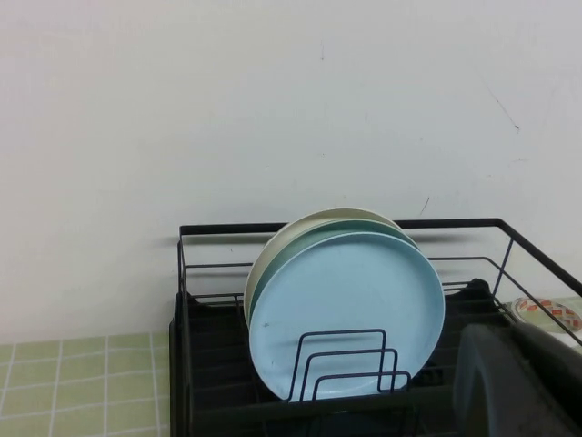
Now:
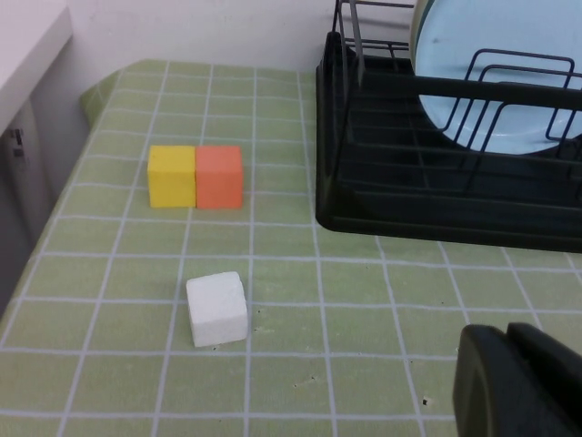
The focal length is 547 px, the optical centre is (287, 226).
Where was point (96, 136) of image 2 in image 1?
out of view
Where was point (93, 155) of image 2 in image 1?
out of view
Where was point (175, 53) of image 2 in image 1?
[22, 333]
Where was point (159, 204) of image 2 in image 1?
out of view
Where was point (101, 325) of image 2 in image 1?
out of view
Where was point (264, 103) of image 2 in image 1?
[116, 381]
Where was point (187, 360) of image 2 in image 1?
out of view
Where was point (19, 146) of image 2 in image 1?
out of view
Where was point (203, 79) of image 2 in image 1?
[51, 362]
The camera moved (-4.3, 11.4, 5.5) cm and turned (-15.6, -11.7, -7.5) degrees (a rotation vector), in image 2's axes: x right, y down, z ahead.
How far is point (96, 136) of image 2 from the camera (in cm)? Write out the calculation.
Same point in image 1: out of view, so can't triangulate
Depth ~ 52.5 cm
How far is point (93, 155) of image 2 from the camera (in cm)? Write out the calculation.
Same point in image 1: out of view, so can't triangulate
Depth ~ 50.0 cm
